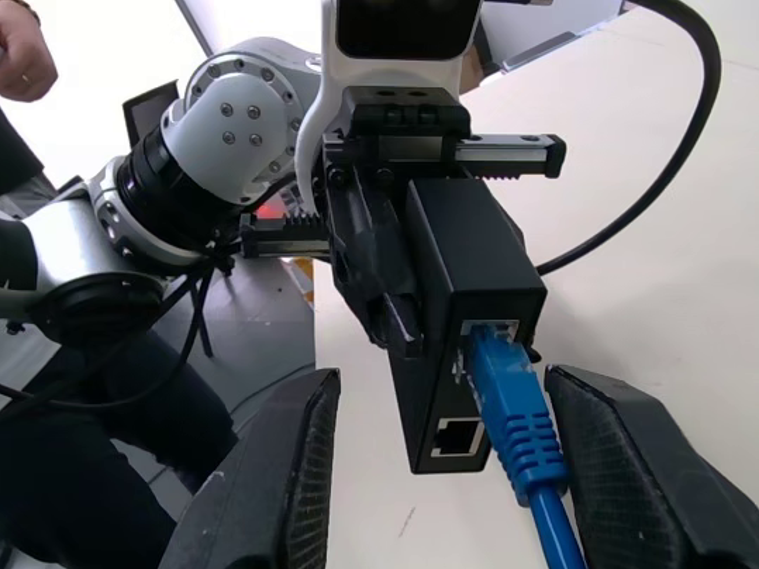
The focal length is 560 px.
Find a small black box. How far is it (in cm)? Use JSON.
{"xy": [476, 275], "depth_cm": 10.6}
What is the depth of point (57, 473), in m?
0.614
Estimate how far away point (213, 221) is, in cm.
27.1
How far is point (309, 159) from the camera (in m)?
0.183
